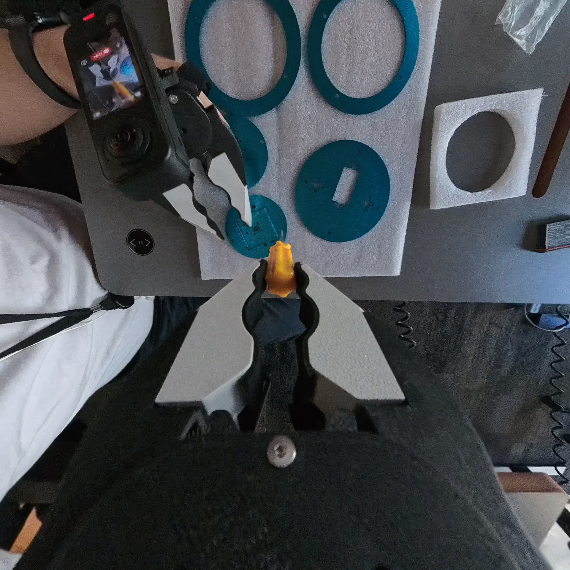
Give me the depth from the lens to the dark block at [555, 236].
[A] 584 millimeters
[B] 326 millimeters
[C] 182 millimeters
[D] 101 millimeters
[B] 326 millimeters
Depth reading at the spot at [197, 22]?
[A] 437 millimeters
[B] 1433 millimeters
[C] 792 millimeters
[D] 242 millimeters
[D] 242 millimeters
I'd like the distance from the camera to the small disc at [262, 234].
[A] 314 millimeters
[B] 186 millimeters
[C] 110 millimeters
[A] 314 millimeters
